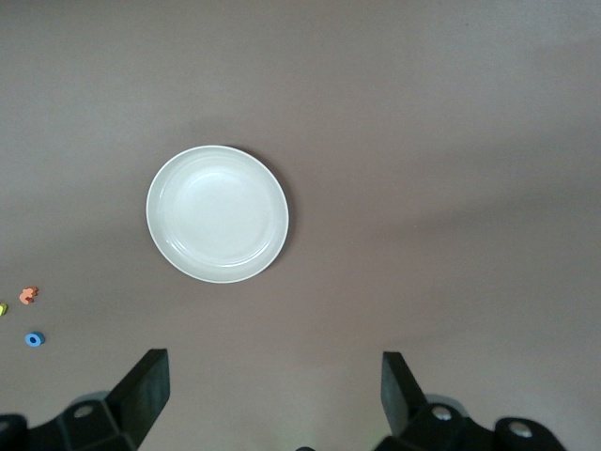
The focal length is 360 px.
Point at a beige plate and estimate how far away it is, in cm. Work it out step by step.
Pixel: (217, 213)
Opposite edges: (146, 214), (288, 214)
Apparent size = 288 - 146 = 142 px
True size ≈ 20.0 cm
Depth = focal length × true size / apparent size = 360 × 20.0 / 142 = 50.7 cm
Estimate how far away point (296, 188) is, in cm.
51.4
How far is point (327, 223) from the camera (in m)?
0.53
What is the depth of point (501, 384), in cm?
59.8
